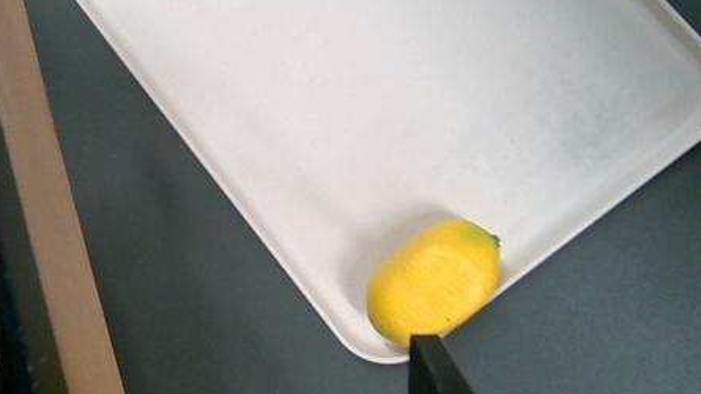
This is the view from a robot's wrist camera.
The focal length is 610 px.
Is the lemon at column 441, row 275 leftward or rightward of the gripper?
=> Right.
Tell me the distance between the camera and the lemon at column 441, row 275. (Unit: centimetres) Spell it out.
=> Thirty-two centimetres.
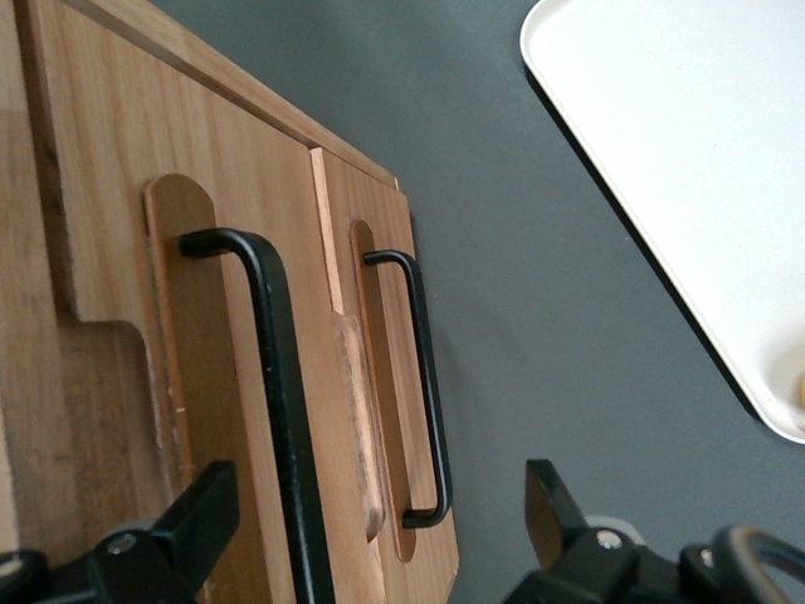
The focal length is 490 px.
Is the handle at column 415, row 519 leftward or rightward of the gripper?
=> Right.
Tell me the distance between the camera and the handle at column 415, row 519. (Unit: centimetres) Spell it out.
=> Twenty-nine centimetres.
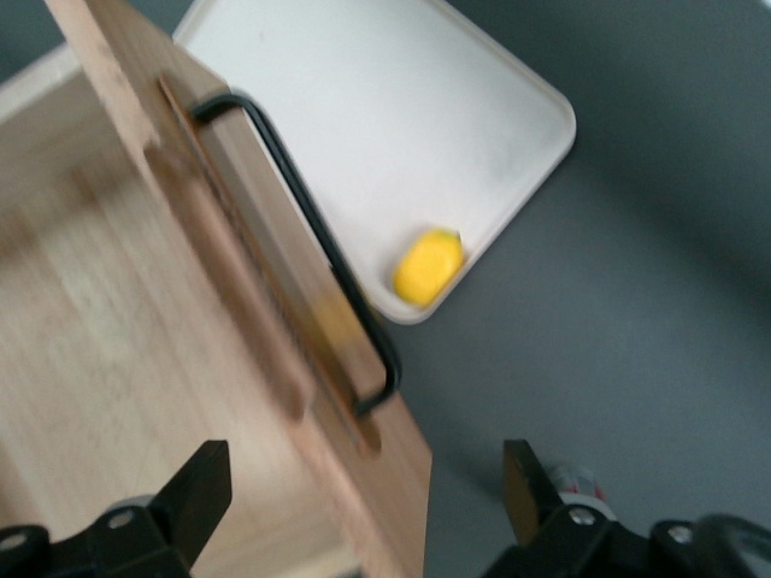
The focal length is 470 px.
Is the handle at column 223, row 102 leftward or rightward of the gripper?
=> Left.
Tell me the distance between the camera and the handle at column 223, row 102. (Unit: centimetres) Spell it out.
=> Twenty centimetres.
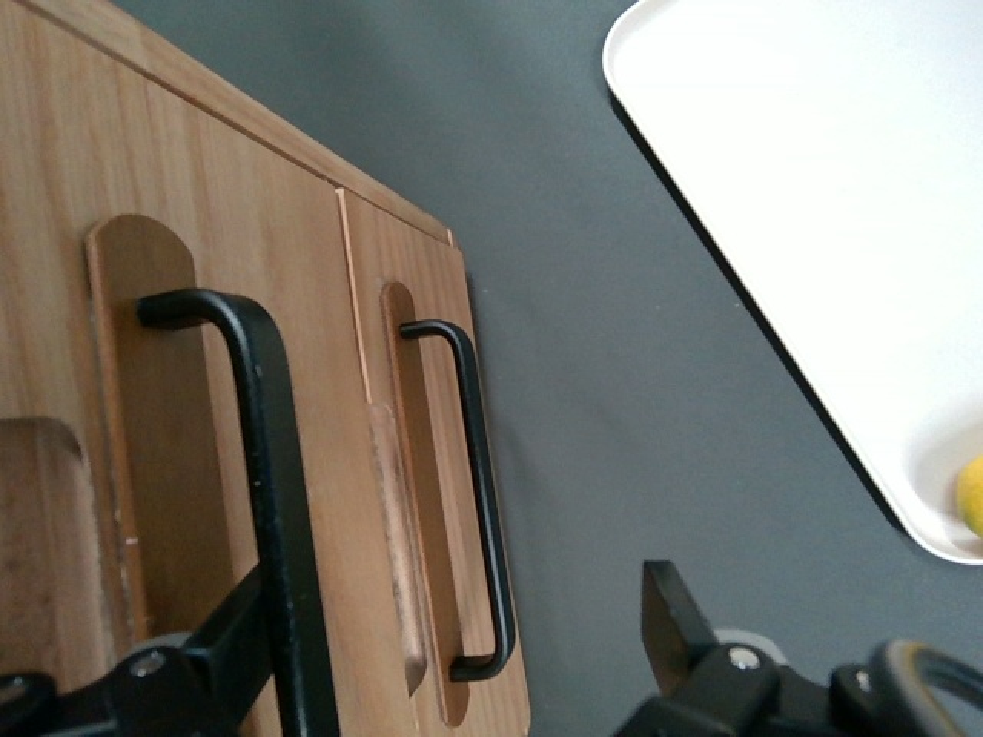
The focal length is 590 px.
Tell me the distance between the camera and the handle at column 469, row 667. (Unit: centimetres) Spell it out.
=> Twenty-seven centimetres.
